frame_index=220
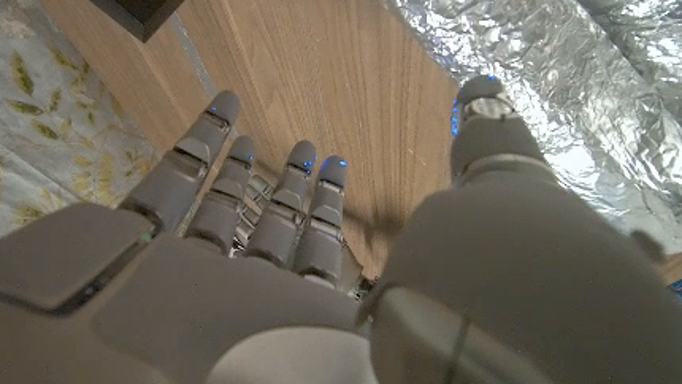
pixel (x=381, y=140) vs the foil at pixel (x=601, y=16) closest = the foil at pixel (x=601, y=16)
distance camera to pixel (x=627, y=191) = 211 mm
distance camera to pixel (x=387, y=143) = 355 mm
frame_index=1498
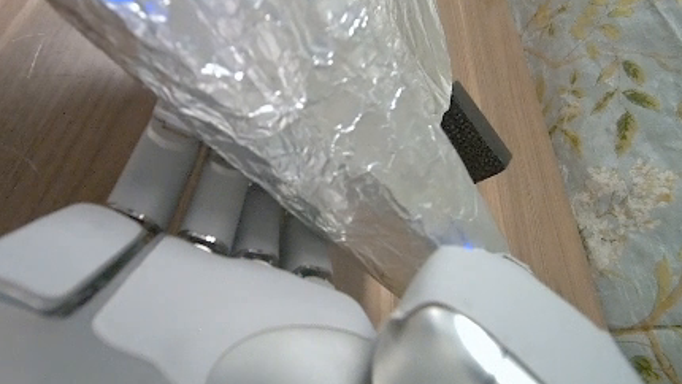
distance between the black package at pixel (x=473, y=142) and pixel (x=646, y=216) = 320 mm
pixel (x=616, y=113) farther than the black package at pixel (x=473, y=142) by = 239 mm
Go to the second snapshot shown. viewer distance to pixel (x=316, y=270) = 104 mm
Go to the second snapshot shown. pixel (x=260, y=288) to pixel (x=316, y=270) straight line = 39 mm
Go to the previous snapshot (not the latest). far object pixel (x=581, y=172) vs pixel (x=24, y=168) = pixel (x=24, y=168)
